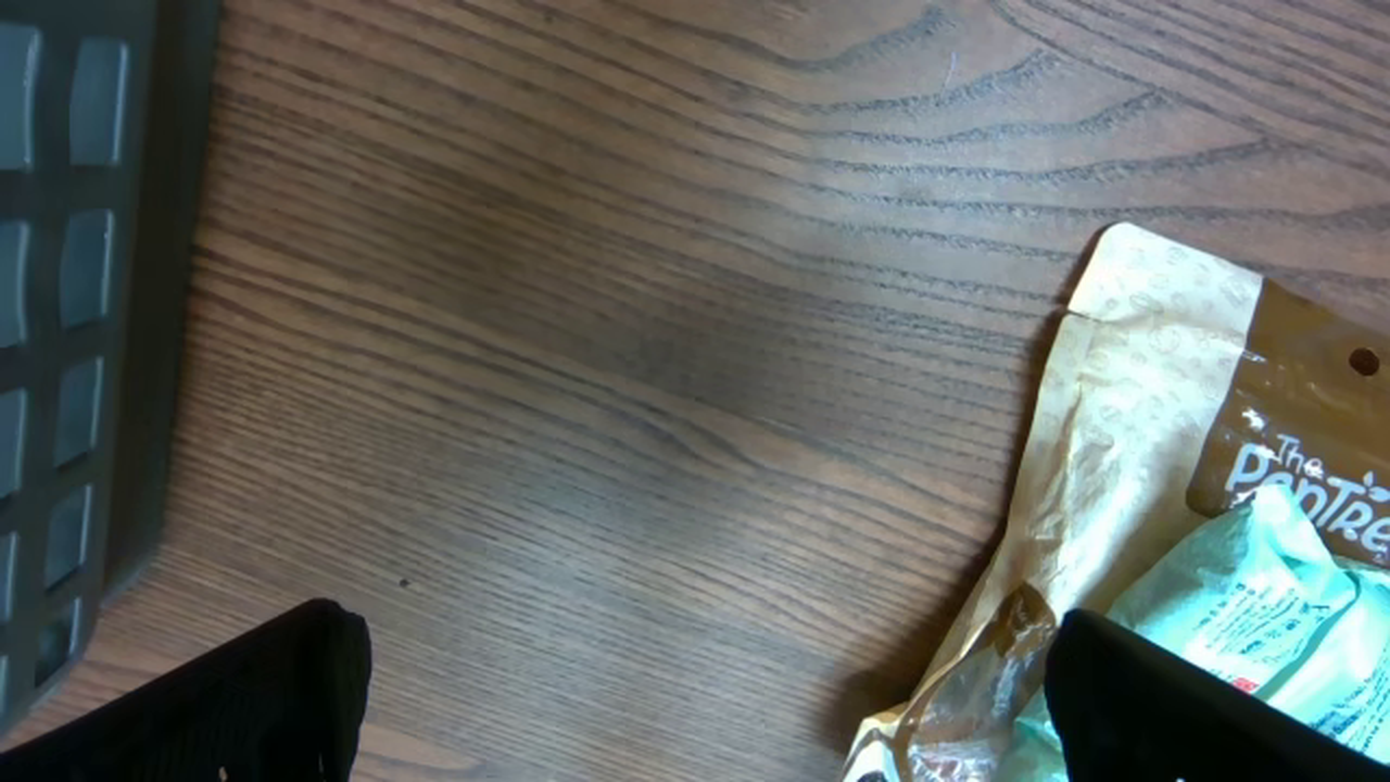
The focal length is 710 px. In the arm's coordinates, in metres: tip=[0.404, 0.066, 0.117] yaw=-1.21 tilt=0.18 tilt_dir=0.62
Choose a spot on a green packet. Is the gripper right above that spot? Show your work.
Green packet: at (1267, 609)
Spot straight below the gripper: (714, 390)
Error right in the image ~ 0.128 m
Error up in the image ~ -0.031 m
Image right, in the arm's axes = (cos(yaw), sin(yaw)) = (cos(-1.21), sin(-1.21)) = (0.353, -0.936)
Image up, in the arm's axes = (-sin(yaw), cos(yaw)) = (0.936, 0.353)
Move = error right * image right + error up * image up = 0.128 * (0.353, -0.936) + (-0.031) * (0.936, 0.353) = (0.016, -0.131) m
Goal = tip + move = (0.404, 0.066) + (0.016, -0.131) = (0.420, -0.065) m
Length of the move = sqrt(0.016**2 + (-0.131)**2) = 0.132 m
Lined up (within 0.02 m)? 0.132 >= 0.02, so no
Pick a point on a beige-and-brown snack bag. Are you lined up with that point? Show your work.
Beige-and-brown snack bag: at (1212, 392)
Spot straight below the gripper: (714, 390)
Error right in the image ~ 0.134 m
Error up in the image ~ 0.008 m
Image right, in the arm's axes = (cos(yaw), sin(yaw)) = (cos(-1.21), sin(-1.21)) = (0.353, -0.936)
Image up, in the arm's axes = (-sin(yaw), cos(yaw)) = (0.936, 0.353)
Move = error right * image right + error up * image up = 0.134 * (0.353, -0.936) + 0.008 * (0.936, 0.353) = (0.055, -0.123) m
Goal = tip + move = (0.404, 0.066) + (0.055, -0.123) = (0.459, -0.057) m
Length of the move = sqrt(0.055**2 + (-0.123)**2) = 0.135 m
Lined up (within 0.02 m)? 0.135 >= 0.02, so no
